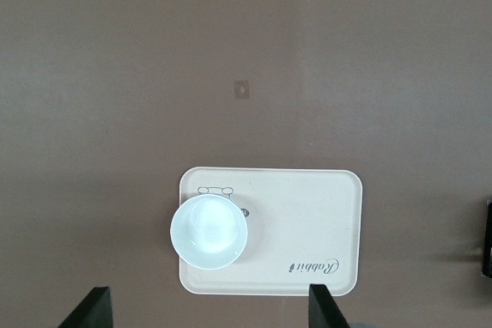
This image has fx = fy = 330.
Are the gripper fingertips closer than 60 cm to the cup? True or false? true
